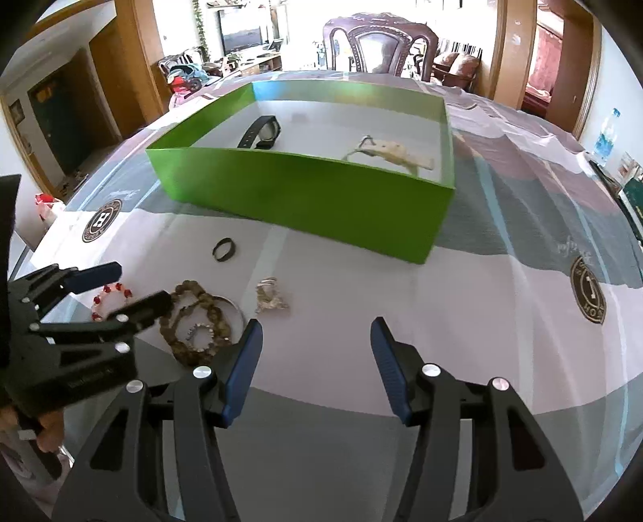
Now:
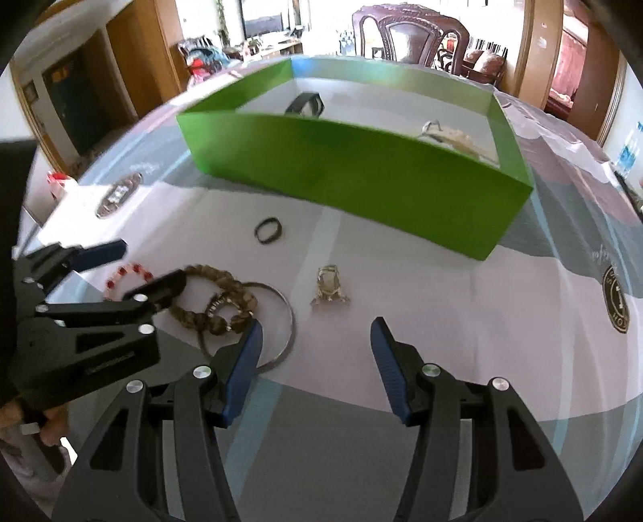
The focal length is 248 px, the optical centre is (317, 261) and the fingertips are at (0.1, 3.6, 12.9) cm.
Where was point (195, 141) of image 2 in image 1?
[164, 172]
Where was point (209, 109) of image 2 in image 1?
[173, 144]
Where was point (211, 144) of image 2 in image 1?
[177, 175]
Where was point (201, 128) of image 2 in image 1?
[168, 160]
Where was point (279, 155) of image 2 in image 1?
[231, 183]
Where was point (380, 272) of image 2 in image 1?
[319, 281]
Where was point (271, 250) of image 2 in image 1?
[226, 267]
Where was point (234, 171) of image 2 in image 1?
[197, 198]
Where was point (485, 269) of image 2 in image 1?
[426, 272]
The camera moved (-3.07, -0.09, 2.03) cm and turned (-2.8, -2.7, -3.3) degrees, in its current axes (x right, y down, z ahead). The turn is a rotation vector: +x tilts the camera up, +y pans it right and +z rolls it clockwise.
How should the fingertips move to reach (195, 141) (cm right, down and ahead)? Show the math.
In image 1: (164, 172)
Lens distortion: too large to triangulate
Estimated depth ~ 18.6 cm
Right of the camera ~ -11.1 cm
Down from the camera ~ -10.8 cm
Offset = (right, down, depth) - fingertips = (-11.1, -10.8, 18.6) - (0.1, 3.6, 12.9) = (-11.2, -14.4, 5.7) cm
Between the fingers? no
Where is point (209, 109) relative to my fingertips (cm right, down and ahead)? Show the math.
In image 1: (173, 144)
Lens distortion: too large to triangulate
Estimated depth ~ 19.9 cm
Right of the camera ~ -11.0 cm
Down from the camera ~ -15.3 cm
Offset = (right, down, depth) - fingertips = (-11.0, -15.3, 19.9) - (0.1, 3.6, 12.9) = (-11.1, -18.9, 7.0) cm
Between the fingers? no
